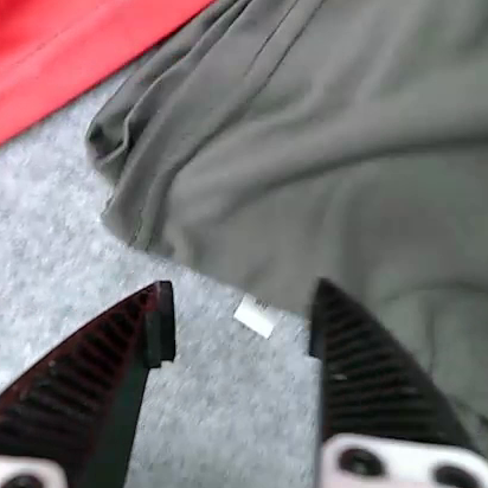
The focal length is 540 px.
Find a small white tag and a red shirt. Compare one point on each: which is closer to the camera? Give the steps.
Small white tag: pixel (252, 315), depth ≈ 21.0 cm
Red shirt: pixel (32, 15), depth ≈ 15.2 cm
Comparison: 15.2 < 21.0
Answer: red shirt
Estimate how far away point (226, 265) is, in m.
0.201
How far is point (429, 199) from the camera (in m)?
0.191
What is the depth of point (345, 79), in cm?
17.4
